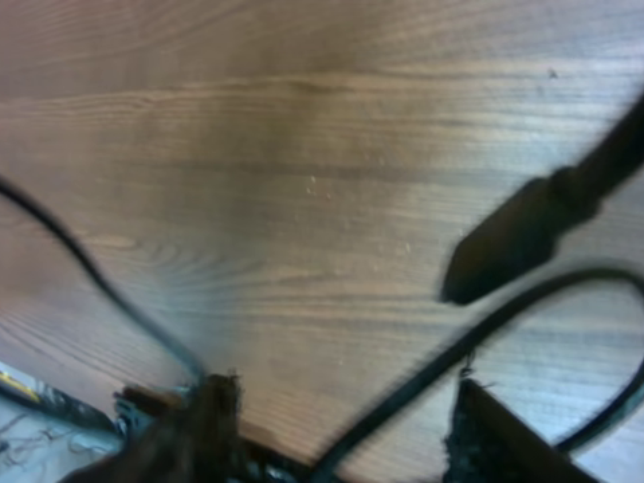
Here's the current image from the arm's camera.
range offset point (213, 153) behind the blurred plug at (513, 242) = 0.132 m.
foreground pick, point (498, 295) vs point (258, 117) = Point (498, 295).
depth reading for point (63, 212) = 0.584 m.
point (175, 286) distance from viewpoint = 0.490 m.
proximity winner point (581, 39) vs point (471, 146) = Point (581, 39).
